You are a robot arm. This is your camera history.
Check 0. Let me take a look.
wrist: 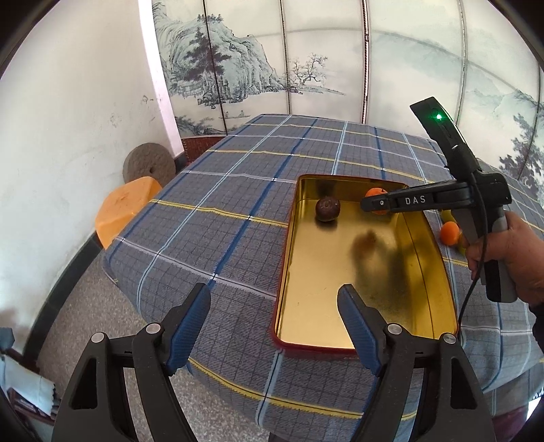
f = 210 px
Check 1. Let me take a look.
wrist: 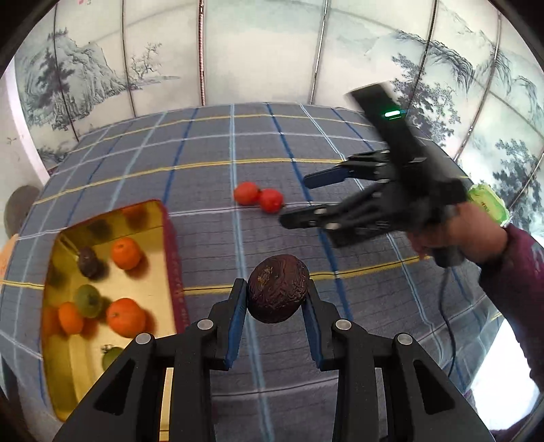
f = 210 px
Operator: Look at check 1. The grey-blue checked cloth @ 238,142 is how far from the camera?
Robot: 38.4 centimeters
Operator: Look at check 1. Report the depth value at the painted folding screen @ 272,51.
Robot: 63.5 centimeters
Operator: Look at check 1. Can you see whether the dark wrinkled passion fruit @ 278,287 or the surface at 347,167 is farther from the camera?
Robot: The surface at 347,167
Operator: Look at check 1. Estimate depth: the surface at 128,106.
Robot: 80.9 centimeters
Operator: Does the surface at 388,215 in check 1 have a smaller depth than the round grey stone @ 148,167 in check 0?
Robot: Yes
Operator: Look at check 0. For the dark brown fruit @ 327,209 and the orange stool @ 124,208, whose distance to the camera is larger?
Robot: The orange stool
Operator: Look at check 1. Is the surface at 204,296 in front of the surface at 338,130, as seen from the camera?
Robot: Yes
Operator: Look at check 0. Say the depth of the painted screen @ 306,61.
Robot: 85.1 centimeters
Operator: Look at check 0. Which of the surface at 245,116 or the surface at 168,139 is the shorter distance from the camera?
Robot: The surface at 245,116
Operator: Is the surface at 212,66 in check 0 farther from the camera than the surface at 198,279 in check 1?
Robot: Yes
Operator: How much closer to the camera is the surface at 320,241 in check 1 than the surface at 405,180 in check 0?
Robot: 11.3 centimeters
